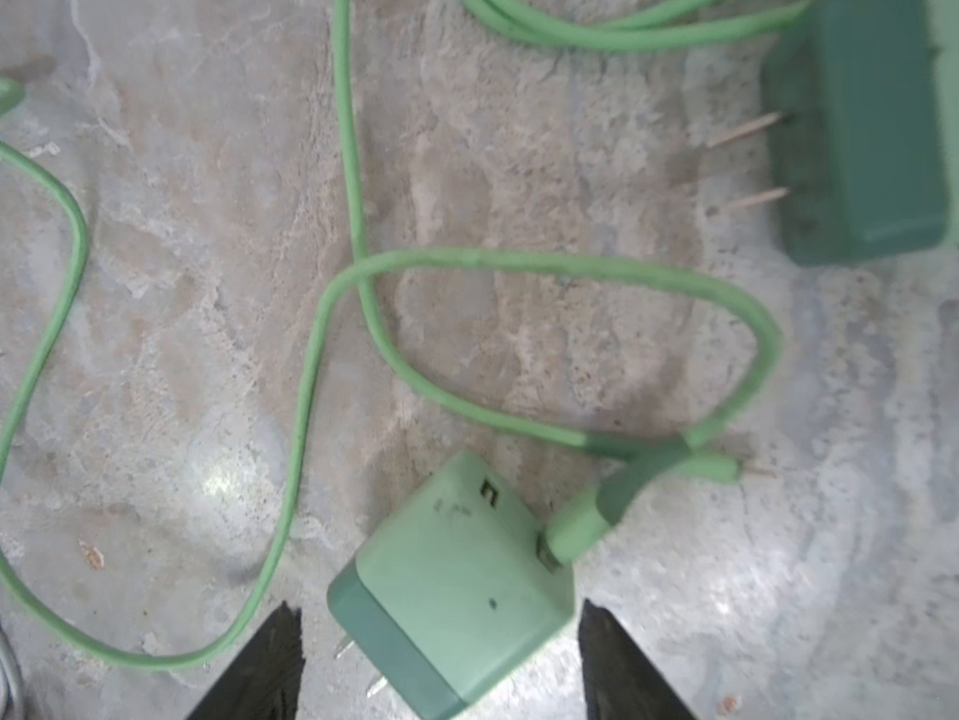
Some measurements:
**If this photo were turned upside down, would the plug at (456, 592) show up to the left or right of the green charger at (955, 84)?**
right

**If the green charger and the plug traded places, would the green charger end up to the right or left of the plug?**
left

